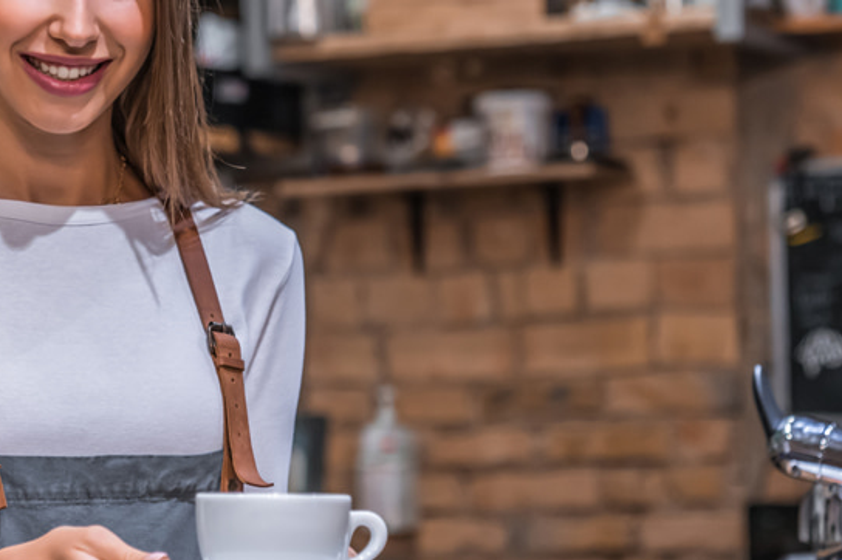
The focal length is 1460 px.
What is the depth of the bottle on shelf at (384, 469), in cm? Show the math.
Edge pixels: (389, 385), (389, 533)
Physical span ≈ 34.5 cm
Span in pixels = 533 - 385 = 148 px
Depth = focal length × physical span / span in pixels = 1460 × 34.5 / 148 = 340.3 cm
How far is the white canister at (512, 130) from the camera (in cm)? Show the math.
Edge pixels: (514, 89), (513, 168)
Physical span ≈ 17.4 cm
Span in pixels = √((514 - 513)² + (168 - 89)²) = 79 px
Depth = focal length × physical span / span in pixels = 1460 × 17.4 / 79 = 321.6 cm
